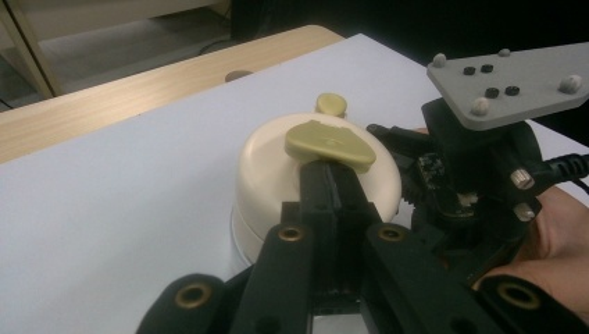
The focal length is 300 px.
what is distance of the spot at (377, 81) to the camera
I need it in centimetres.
roughly 43.1 centimetres
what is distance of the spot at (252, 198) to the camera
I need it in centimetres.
roughly 12.6 centimetres
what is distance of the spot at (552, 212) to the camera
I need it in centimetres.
roughly 15.0 centimetres
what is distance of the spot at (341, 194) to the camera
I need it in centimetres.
roughly 8.5 centimetres
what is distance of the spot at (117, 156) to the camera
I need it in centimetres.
roughly 27.0 centimetres
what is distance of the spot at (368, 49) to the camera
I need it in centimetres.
roughly 49.8 centimetres
